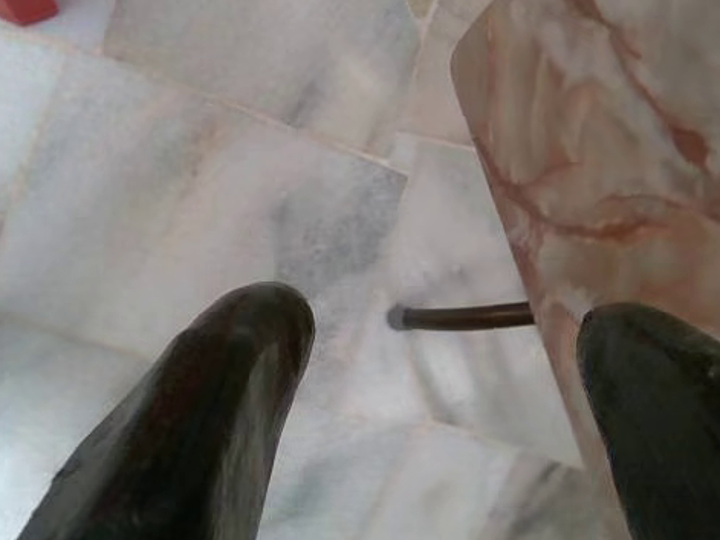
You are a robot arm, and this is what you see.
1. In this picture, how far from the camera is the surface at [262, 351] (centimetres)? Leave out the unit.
7.8
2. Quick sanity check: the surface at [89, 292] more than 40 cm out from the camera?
Yes
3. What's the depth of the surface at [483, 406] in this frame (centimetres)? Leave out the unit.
70.5
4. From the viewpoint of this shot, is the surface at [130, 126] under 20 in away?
No
